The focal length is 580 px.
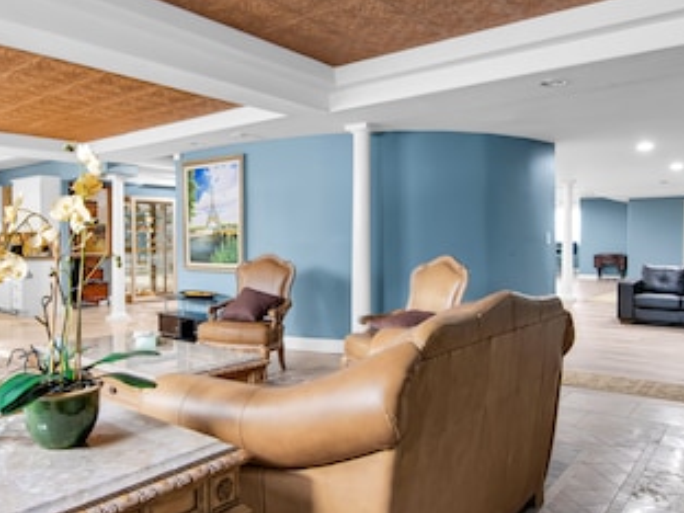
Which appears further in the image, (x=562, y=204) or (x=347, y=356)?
(x=562, y=204)

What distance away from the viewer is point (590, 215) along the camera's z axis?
669 inches

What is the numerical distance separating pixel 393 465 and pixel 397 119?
4.55 meters

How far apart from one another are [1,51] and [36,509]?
3853 millimetres

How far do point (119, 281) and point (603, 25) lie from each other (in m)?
7.28

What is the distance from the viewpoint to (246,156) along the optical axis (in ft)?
22.8

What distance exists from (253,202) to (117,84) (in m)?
2.55

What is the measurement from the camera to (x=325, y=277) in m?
6.48

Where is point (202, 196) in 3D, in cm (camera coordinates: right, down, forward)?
(-184, -79, 737)

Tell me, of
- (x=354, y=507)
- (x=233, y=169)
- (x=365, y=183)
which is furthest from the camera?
(x=233, y=169)

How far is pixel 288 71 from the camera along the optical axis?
14.7 feet

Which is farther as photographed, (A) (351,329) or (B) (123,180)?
(B) (123,180)

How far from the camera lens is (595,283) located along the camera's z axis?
15530 millimetres

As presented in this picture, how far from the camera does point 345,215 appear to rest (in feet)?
20.9

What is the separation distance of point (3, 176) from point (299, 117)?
22.8 feet

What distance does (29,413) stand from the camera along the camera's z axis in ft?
4.05

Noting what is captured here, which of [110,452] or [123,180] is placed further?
[123,180]

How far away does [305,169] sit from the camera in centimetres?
654

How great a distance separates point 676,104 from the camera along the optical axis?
5.46 metres

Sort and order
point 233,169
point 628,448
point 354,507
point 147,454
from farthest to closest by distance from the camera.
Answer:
point 233,169, point 628,448, point 354,507, point 147,454

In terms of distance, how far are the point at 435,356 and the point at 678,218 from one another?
582 inches

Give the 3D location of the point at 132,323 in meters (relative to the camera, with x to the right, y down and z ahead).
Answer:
(-3.01, 0.95, 7.97)

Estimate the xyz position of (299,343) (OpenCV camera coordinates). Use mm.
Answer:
(-522, 978, 6564)
